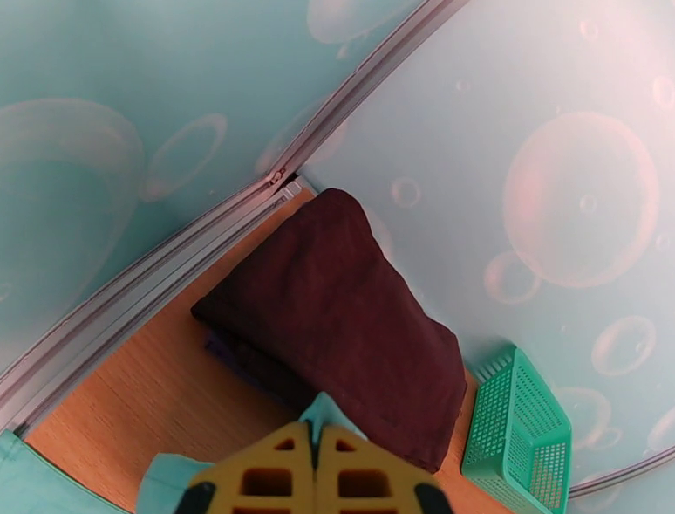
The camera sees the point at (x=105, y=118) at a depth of sixteen centimetres.
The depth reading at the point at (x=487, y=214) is fifty-three centimetres.
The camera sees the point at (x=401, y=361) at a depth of forty-three centimetres.
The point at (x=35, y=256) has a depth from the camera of eighteen centimetres.
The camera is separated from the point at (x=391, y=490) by six centimetres.
